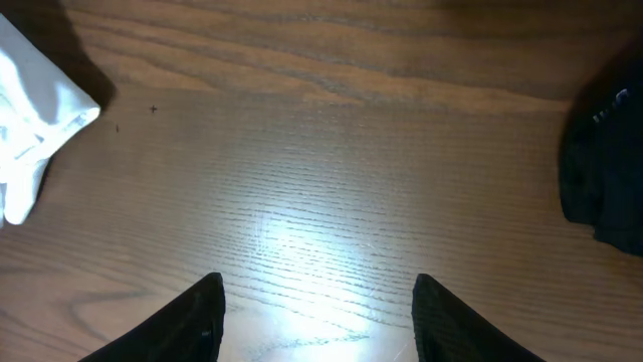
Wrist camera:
The left/right displacement of the cloth at <47, 109> relative to the tool tip is 7.9 in left.
The gripper's remaining advance to be level with the cloth at <47, 109> is 6.5 in.
In the camera picture, the vertical way to aim at the cloth at <47, 109> is up.
